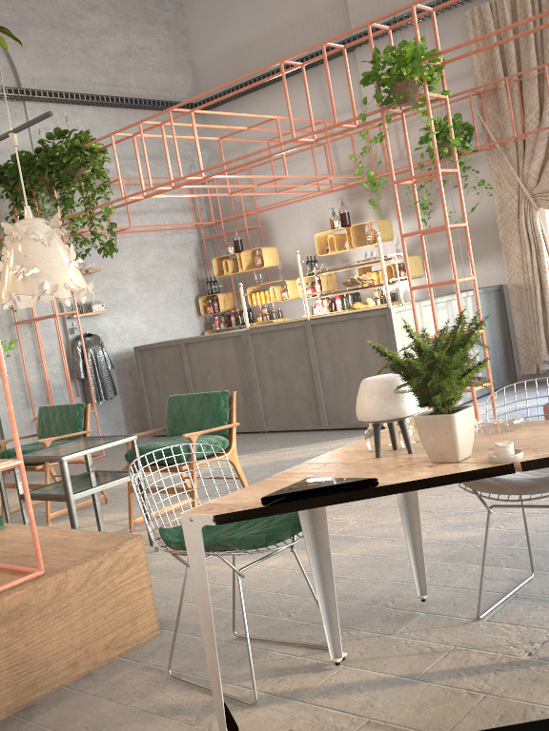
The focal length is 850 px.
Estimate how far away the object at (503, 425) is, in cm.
336.2
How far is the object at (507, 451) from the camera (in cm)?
282.8
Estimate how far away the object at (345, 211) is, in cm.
1101.6
